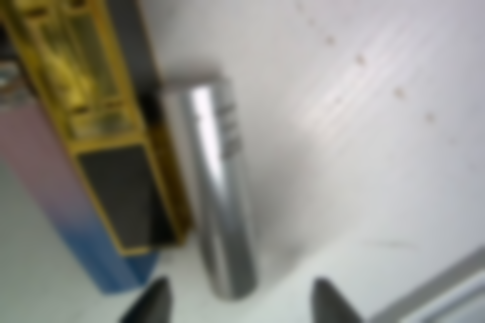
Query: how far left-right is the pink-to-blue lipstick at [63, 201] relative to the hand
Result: Left 5.7 cm
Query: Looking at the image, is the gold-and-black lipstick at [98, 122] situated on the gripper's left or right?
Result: Left
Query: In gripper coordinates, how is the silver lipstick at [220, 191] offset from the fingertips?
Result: Left 0.9 cm, then up 5.0 cm, then back 0.6 cm
